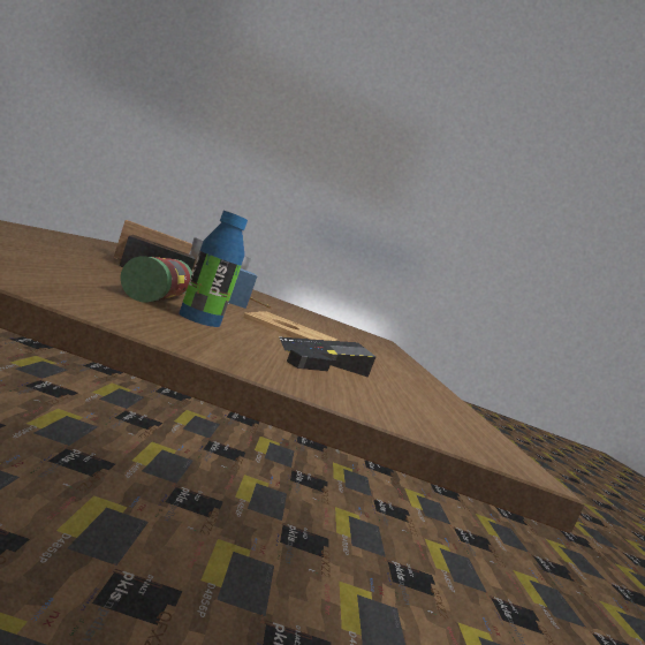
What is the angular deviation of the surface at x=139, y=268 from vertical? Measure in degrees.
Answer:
About 0°
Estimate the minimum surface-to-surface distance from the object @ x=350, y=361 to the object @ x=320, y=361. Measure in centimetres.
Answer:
About 2.3 centimetres
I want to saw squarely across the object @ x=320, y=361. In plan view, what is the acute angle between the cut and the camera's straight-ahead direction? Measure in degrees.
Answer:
About 48°
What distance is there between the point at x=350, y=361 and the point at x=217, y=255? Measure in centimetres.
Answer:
About 20.7 centimetres
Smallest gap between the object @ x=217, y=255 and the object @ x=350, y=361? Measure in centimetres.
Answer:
About 8.2 centimetres
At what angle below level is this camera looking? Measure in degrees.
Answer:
About 6°
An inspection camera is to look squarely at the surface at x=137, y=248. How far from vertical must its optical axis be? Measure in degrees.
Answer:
About 90°
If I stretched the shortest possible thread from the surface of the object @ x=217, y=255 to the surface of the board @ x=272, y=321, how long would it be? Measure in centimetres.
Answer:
About 10.5 centimetres
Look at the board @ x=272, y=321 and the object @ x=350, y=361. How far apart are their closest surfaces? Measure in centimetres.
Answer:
About 1.1 centimetres
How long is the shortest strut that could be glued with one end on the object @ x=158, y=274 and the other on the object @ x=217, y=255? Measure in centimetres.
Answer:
About 1.8 centimetres
